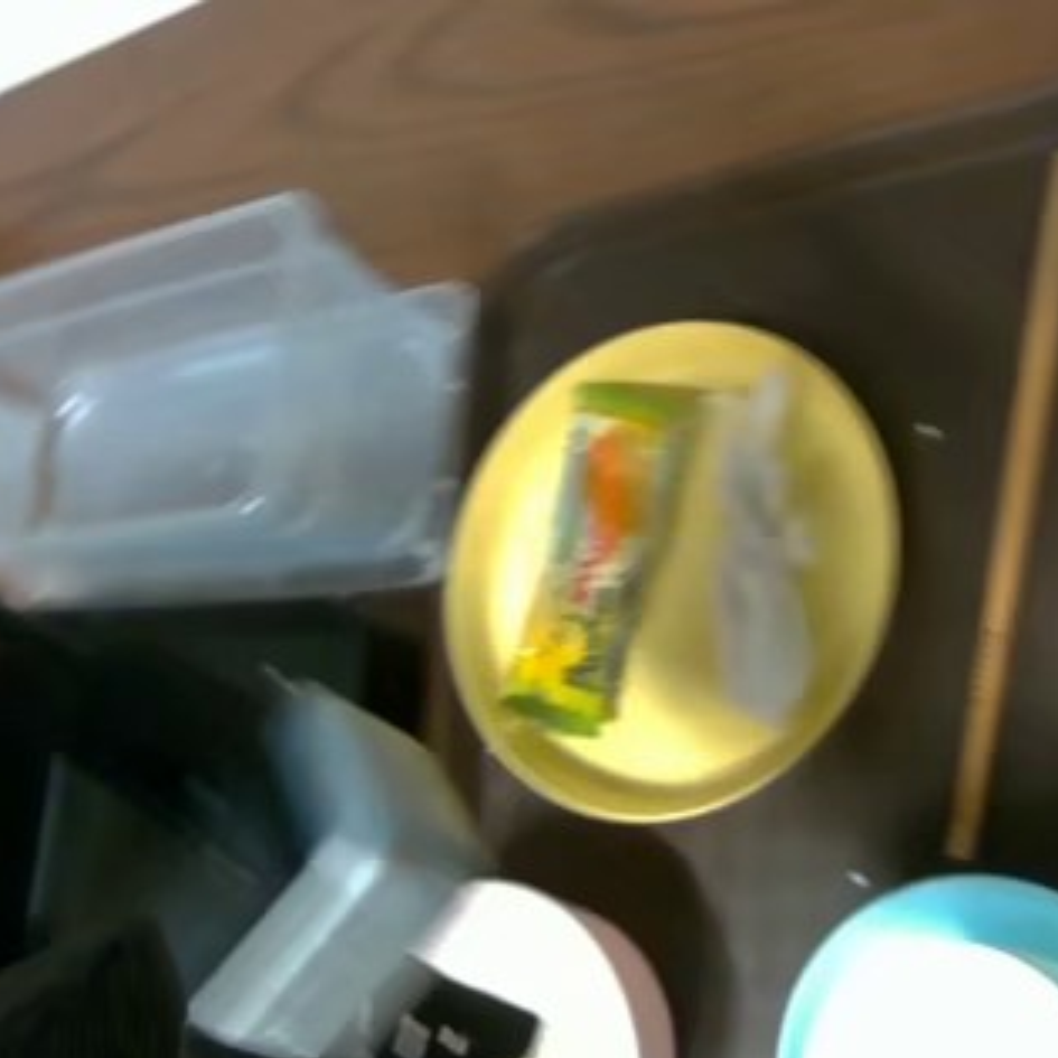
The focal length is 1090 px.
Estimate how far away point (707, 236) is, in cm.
43.9
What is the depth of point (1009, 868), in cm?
33.7
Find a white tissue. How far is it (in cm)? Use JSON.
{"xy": [767, 643], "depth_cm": 36.7}
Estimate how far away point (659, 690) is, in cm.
40.6
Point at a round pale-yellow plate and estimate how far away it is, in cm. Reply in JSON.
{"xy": [683, 754], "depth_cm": 39.7}
